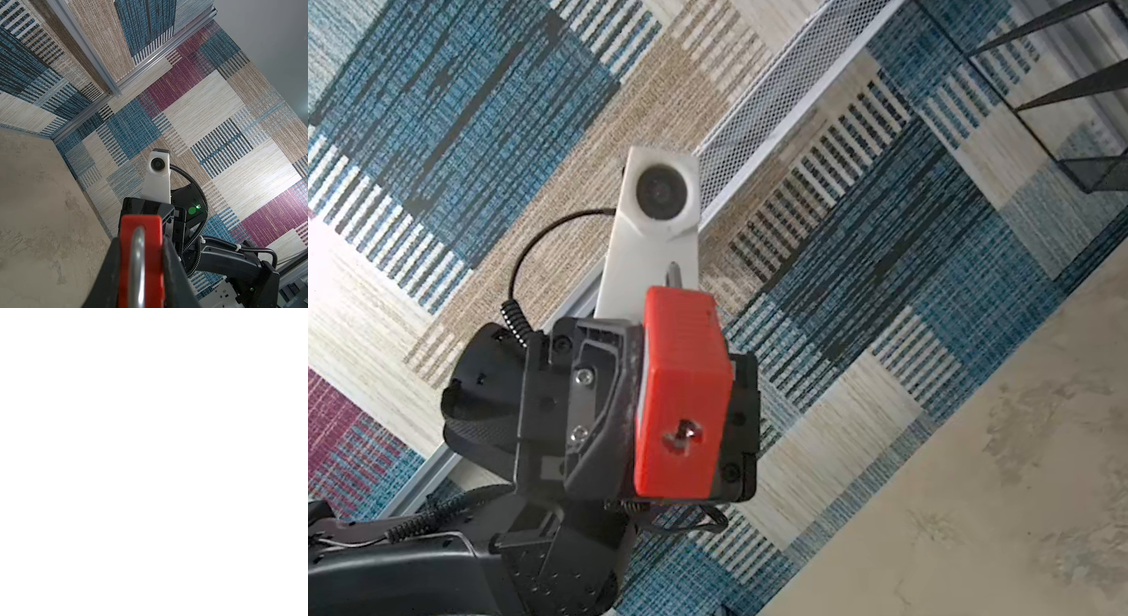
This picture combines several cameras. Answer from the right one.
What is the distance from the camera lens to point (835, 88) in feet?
2.265

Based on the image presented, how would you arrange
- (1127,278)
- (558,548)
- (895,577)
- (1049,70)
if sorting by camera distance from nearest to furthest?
(558,548)
(895,577)
(1127,278)
(1049,70)

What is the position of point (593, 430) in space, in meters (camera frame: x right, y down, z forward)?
(-0.048, 0.045, 0.228)

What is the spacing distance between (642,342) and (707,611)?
679mm

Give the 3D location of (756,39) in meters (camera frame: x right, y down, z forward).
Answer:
(0.041, -0.263, 0.675)

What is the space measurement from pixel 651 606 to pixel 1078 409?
1.852ft

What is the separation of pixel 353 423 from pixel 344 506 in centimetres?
10.4

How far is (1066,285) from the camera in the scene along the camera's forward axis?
731 millimetres

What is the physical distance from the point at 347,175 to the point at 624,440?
0.615 meters

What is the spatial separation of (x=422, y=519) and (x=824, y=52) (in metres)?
0.529

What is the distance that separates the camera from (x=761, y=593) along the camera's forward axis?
2.538 ft

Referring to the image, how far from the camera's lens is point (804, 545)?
0.765 m

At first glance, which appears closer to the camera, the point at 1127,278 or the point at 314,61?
the point at 1127,278

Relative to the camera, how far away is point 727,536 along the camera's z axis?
762mm

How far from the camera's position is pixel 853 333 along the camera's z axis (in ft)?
2.389

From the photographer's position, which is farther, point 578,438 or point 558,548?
point 558,548

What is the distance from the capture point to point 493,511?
0.361 meters

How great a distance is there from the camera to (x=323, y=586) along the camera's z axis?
0.363 m

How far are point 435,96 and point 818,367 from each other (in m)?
0.511

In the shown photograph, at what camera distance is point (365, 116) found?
0.665 meters

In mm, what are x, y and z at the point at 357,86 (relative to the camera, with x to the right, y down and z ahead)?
(-377, -213, 661)

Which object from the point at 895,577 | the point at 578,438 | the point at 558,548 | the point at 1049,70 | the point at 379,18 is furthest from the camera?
the point at 1049,70

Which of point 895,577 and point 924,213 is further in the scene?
point 924,213
